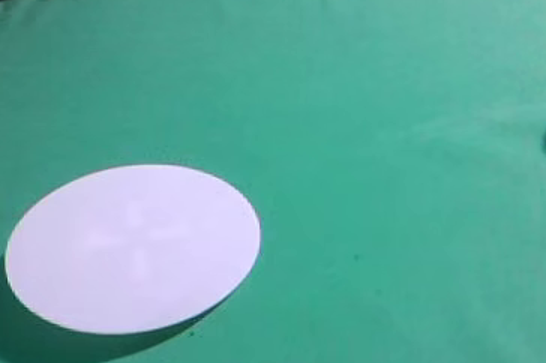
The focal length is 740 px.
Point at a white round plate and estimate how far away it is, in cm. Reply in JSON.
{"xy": [134, 249], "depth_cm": 34.8}
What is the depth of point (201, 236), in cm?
35.2
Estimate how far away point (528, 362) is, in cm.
27.2
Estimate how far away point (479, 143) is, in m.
0.379
